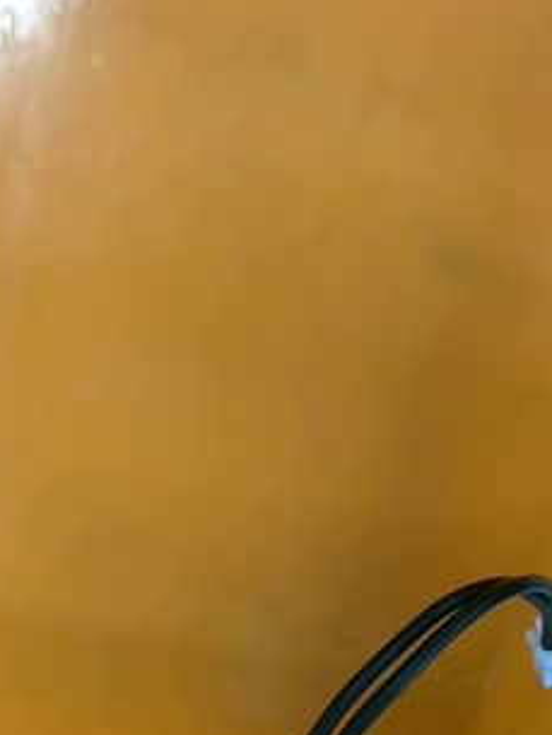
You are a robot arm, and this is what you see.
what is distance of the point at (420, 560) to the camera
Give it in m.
Its depth is about 0.249 m.
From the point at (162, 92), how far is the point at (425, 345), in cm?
Approximately 8.5 cm.
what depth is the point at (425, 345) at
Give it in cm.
Around 23.4 cm.
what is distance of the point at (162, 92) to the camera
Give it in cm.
20.9 cm.
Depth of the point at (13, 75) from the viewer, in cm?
Approximately 20.4 cm.
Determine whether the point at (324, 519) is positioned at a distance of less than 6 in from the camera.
No
